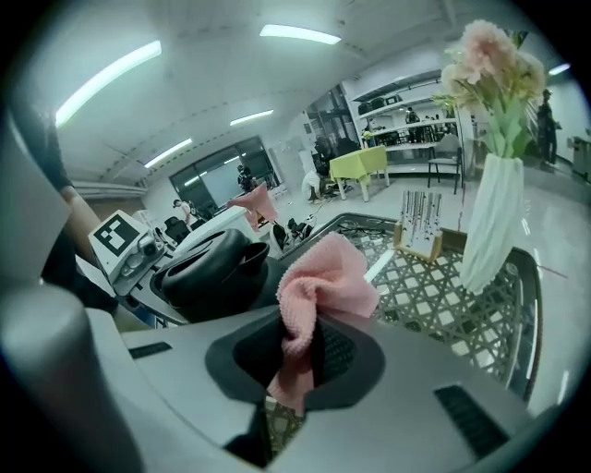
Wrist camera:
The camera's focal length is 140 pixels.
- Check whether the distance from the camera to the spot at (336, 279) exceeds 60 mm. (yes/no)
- yes
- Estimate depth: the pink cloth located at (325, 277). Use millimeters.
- That's 95 mm.
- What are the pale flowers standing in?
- A white vase
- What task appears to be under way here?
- The gripper seems to be picking up or moving a pink cloth.
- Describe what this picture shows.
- A fisheye view from a gripper holding a pink cloth near a table with a patterned top and a vase of flowers, in a bright room with shelves and people in the background.
